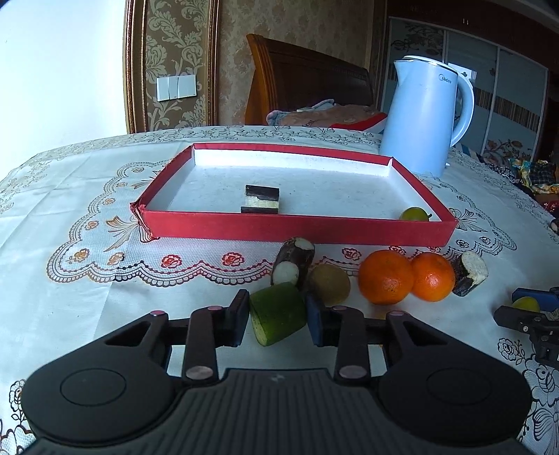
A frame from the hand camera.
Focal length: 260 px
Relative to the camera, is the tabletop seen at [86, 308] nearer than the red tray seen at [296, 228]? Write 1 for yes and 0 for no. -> 1
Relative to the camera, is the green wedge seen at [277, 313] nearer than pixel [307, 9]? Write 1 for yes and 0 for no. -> 1
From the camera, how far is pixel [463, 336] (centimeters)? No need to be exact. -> Approx. 16cm.
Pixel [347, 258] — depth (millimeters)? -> Approx. 230mm.
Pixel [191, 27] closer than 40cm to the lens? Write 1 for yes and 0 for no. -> 0
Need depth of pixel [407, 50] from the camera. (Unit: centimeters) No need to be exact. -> Approx. 263cm.
